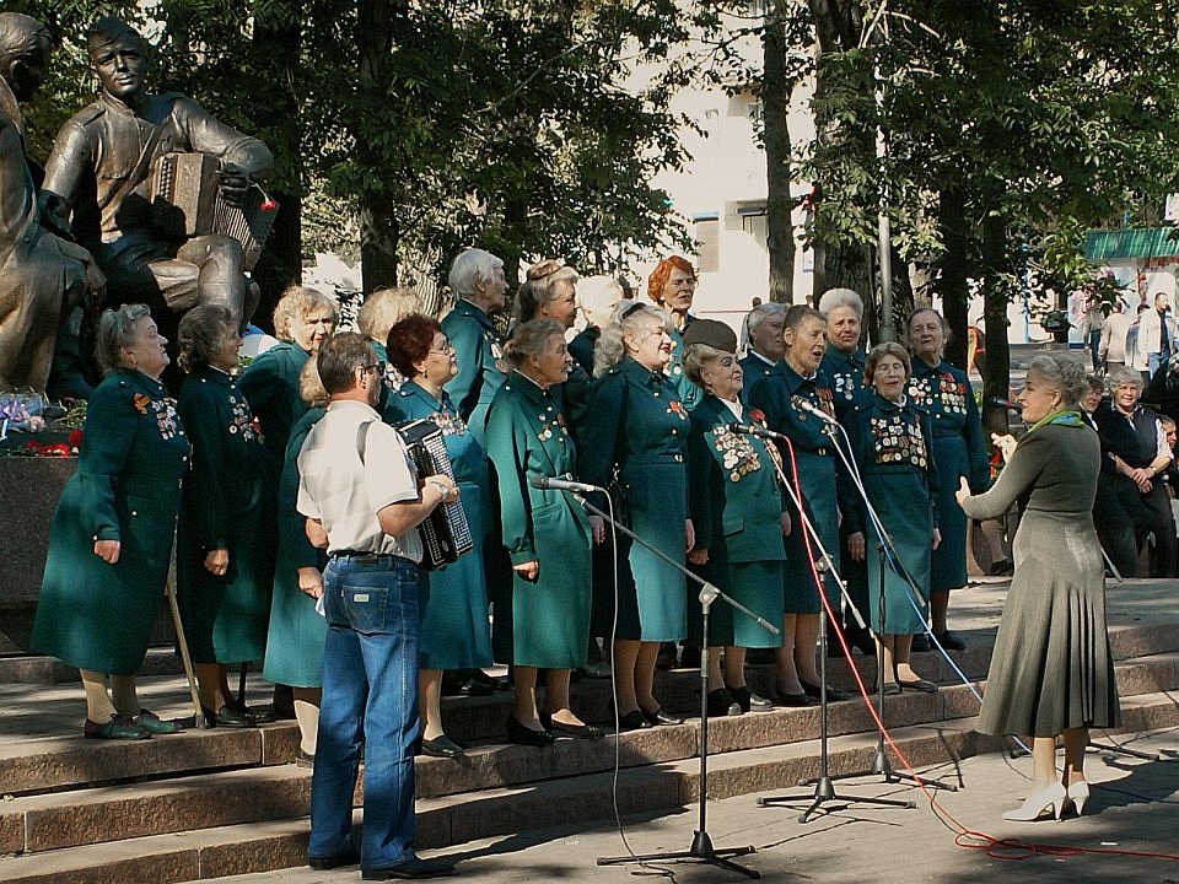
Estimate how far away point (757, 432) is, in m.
9.344
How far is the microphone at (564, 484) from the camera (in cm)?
754.3
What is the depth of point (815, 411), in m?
10.414
